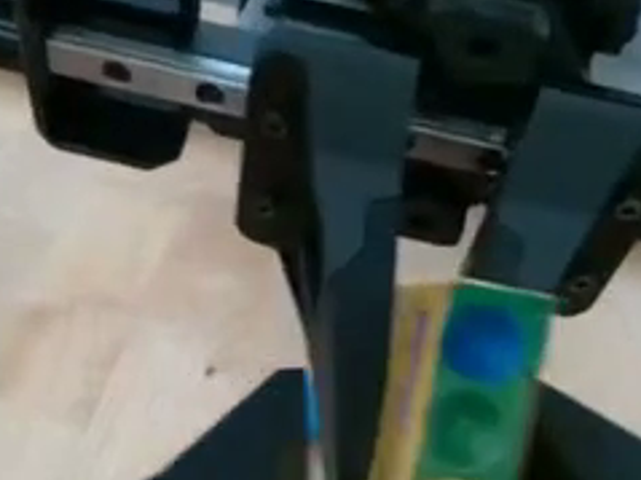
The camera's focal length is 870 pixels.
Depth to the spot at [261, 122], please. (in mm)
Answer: 169 mm
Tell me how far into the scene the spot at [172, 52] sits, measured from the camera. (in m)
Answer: 0.181 m
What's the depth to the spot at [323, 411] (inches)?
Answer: 5.5 in
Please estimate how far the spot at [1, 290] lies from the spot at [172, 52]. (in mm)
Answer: 198 mm
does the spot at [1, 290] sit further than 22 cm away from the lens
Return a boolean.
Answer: true
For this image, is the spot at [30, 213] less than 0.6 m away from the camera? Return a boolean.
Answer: true
